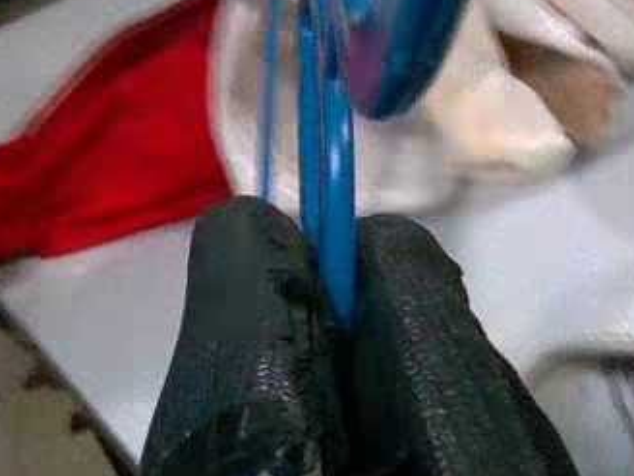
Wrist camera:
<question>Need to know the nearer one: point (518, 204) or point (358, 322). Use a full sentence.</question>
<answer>Checking point (518, 204) against point (358, 322), the one with less depth is point (358, 322).</answer>
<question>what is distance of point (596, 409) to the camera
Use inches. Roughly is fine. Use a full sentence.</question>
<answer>The range from the camera to point (596, 409) is 9 inches.</answer>
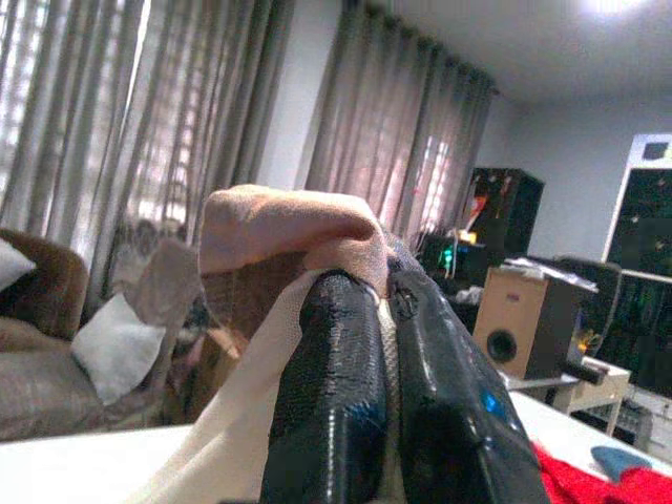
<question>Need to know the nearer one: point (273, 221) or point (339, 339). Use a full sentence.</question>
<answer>Checking point (273, 221) against point (339, 339), the one with less depth is point (339, 339).</answer>
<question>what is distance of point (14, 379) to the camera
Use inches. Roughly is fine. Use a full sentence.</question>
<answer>The range from the camera to point (14, 379) is 43 inches.</answer>
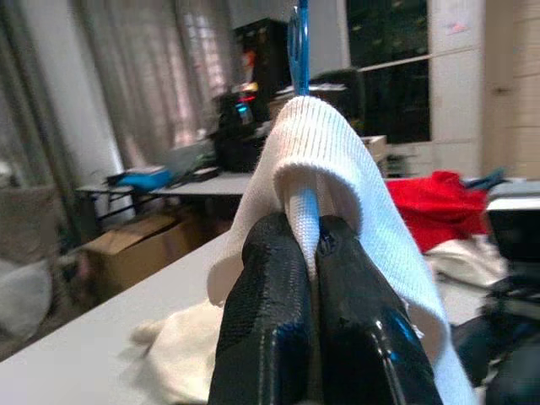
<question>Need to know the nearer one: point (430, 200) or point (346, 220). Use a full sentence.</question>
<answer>Checking point (430, 200) against point (346, 220), the one with less depth is point (346, 220).</answer>
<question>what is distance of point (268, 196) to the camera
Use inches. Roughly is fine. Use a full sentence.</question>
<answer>The range from the camera to point (268, 196) is 3 inches.</answer>
